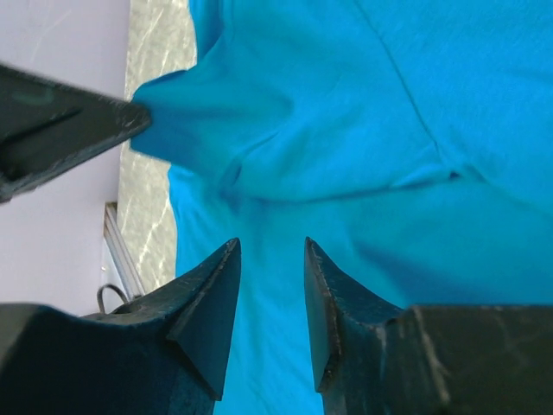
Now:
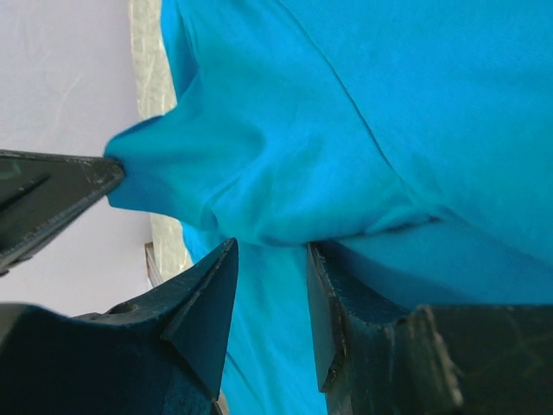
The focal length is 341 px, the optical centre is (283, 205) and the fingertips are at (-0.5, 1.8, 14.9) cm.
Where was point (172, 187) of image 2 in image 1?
[197, 139]
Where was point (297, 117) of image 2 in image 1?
[337, 86]
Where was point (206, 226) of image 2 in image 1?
[226, 179]
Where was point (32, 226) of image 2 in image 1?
[59, 155]
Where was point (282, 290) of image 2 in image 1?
[285, 243]
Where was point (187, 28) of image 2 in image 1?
out of view
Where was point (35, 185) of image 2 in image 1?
[65, 117]
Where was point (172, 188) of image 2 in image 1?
[196, 141]
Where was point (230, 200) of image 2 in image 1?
[263, 154]
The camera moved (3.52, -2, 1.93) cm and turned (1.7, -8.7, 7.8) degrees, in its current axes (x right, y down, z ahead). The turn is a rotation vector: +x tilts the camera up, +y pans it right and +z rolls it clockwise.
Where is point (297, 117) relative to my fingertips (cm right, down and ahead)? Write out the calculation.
Match in image 1: (337, 86)
Lens distortion: small
With the camera's turn undone = (337, 86) rotated by (-1.7, 8.7, -7.8) degrees = (374, 84)
Disparity in x = 374 - 297 = 77 px
Pixels from centre = 374 - 283 = 91 px
Depth = (focal length × move right - pixels from centre × move ahead) / disparity = (341 × 3.52 - 91 × 1.93) / 77 = (1200.32 - 175.63) / 77 = 1024.69 / 77 = 13.3 cm
Right of the camera = (x - centre x) × depth / focal length = (297 - 283) × 13.3 / 341 = 0.5 cm
Down from the camera = (y - centre y) × depth / focal length = (117 - 205) × 13.3 / 341 = -3.4 cm
From the fingertips = (right, down, depth) - fingertips = (0.5, -3.4, 13.3) - (-0.5, 1.8, 14.9) = (1.0, -5.2, -1.6) cm
Would the fingertips close on that exact spot? no
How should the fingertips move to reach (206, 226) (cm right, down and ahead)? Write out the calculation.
Match in image 1: (226, 179)
Lens distortion: small
With the camera's turn undone = (226, 179) rotated by (-1.7, 8.7, -7.8) degrees = (276, 194)
Disparity in x = 276 - 206 = 70 px
Pixels from centre = 276 - 283 = -7 px
Depth = (focal length × move right - pixels from centre × move ahead) / disparity = (341 × 3.52 - (-7) × 1.93) / 70 = (1200.32 - (-13.51)) / 70 = 1213.83 / 70 = 17.3 cm
Right of the camera = (x - centre x) × depth / focal length = (206 - 283) × 17.3 / 341 = -3.9 cm
Down from the camera = (y - centre y) × depth / focal length = (226 - 205) × 17.3 / 341 = 1.1 cm
From the fingertips = (right, down, depth) - fingertips = (-3.9, 1.1, 17.3) - (-0.5, 1.8, 14.9) = (-3.4, -0.7, 2.4) cm
Would the fingertips close on that exact spot? no
